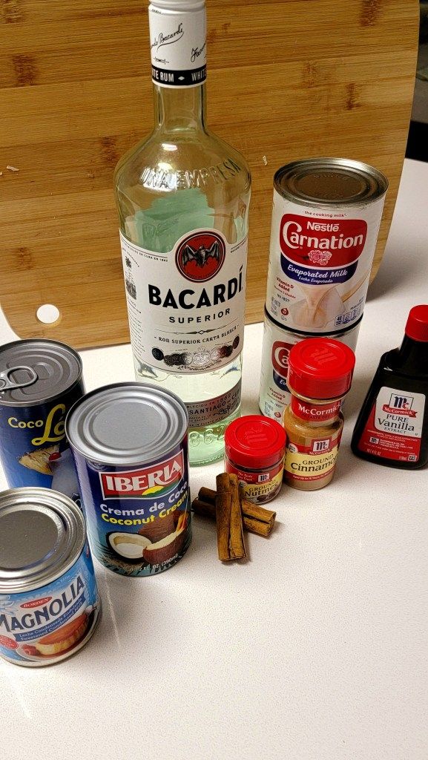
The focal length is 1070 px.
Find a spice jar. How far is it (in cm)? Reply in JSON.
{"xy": [315, 410], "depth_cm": 70.1}
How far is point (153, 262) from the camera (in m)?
0.676
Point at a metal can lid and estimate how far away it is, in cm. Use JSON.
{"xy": [126, 423], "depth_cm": 65.5}
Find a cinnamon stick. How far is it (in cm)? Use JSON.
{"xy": [228, 518], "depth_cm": 70.1}
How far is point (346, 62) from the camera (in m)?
0.792
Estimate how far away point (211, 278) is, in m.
0.689
